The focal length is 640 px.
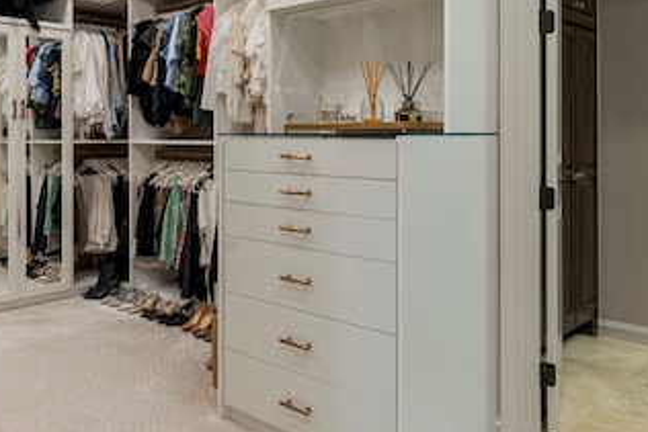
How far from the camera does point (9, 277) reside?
3753mm

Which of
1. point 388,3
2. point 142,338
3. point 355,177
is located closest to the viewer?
point 355,177

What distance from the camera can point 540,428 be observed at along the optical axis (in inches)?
97.3

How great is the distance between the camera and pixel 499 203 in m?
2.32

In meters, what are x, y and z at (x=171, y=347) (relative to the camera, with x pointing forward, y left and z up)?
(3.20, 0.77, -0.65)

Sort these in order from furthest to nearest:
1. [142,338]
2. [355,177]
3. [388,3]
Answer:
[142,338]
[388,3]
[355,177]

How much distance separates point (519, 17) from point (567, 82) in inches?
42.2

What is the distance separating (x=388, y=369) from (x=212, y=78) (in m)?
1.81

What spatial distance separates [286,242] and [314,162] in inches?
11.8

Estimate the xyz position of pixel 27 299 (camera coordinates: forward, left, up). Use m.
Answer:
(3.84, 1.85, -0.52)

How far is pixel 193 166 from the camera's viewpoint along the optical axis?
385 centimetres

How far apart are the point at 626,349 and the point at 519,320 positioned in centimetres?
152

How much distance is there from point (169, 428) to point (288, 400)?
47 centimetres

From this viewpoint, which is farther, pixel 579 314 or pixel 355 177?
pixel 579 314

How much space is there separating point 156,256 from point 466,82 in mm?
2461

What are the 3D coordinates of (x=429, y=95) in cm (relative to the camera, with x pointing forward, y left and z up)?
(252, -40, 48)

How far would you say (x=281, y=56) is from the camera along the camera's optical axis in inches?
99.8

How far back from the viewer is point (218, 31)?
3.15 metres

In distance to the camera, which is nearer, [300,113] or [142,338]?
[300,113]

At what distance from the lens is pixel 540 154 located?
7.51ft

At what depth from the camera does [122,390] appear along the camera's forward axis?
8.68 feet

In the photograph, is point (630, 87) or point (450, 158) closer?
point (450, 158)

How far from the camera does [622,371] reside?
10.6 ft
